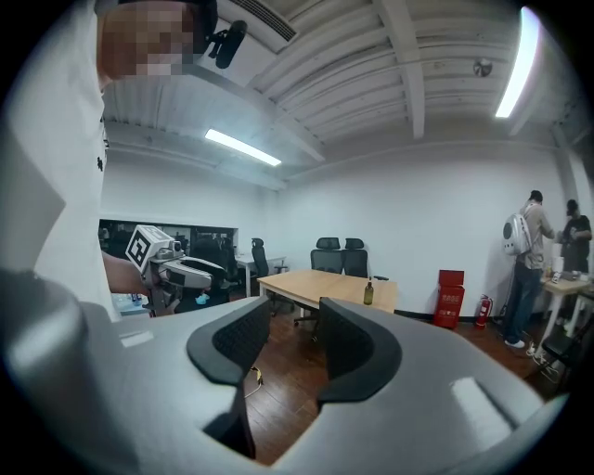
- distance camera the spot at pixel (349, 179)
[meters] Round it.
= 1.78
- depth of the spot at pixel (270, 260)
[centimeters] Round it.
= 201
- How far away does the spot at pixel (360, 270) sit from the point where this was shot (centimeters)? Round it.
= 161
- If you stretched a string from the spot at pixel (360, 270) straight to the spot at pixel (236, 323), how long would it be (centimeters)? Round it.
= 177
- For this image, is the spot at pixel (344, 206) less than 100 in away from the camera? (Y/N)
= Y
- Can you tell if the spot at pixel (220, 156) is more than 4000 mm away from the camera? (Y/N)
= N
